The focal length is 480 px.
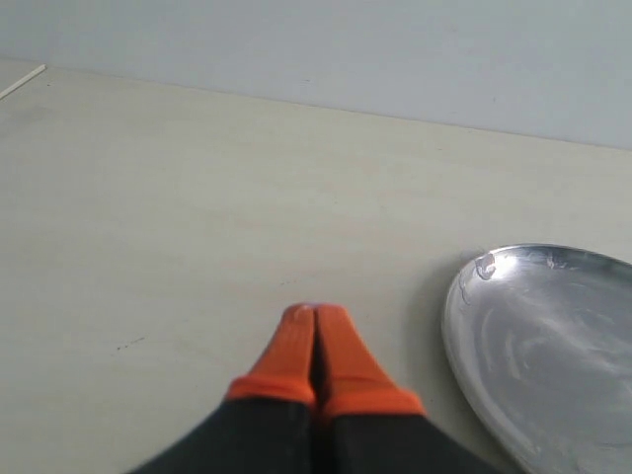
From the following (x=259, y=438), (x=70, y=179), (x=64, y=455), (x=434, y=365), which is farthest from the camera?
(x=70, y=179)

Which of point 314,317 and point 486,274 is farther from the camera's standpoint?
point 486,274

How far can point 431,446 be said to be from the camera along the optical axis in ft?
0.215

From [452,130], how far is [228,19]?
0.321 m

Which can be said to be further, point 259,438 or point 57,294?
point 57,294

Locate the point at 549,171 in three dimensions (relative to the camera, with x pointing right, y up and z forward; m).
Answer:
(0.281, 0.052, 0.586)

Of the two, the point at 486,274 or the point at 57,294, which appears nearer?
the point at 57,294

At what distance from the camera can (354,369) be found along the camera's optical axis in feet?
0.284

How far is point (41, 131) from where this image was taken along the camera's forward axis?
51.0cm

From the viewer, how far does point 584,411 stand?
308mm

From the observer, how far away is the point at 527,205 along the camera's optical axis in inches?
20.20

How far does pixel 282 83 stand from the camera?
64.6cm

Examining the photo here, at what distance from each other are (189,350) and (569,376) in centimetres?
25.3

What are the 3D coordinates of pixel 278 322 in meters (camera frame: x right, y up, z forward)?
(-0.024, -0.075, 0.338)

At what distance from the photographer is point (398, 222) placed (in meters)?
0.458

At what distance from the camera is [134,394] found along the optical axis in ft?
0.925

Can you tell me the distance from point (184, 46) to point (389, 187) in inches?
12.94

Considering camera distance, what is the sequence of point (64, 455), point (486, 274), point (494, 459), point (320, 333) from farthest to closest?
point (486, 274) > point (494, 459) > point (64, 455) > point (320, 333)

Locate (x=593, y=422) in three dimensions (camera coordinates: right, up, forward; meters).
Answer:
(0.173, -0.128, 0.303)

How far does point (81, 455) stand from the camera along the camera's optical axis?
25.1 cm

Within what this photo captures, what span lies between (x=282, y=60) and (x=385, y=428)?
606mm

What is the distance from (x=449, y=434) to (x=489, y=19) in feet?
1.599

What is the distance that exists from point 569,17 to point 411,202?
313 mm
